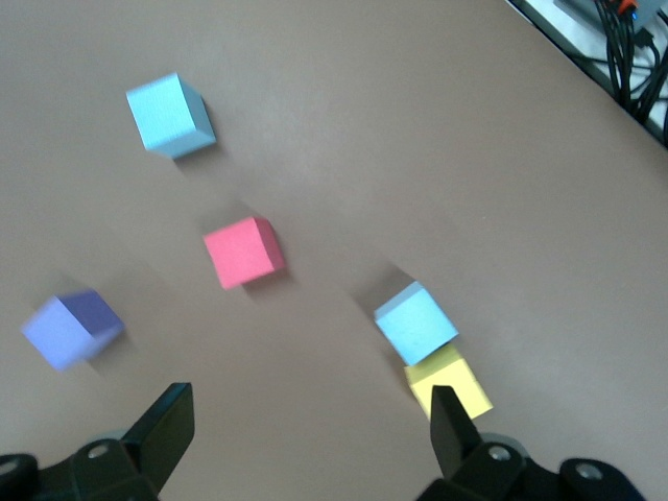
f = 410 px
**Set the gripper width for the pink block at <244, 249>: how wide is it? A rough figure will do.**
About 8 cm

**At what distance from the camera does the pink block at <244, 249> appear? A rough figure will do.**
About 42 cm

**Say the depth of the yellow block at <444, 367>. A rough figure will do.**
About 41 cm

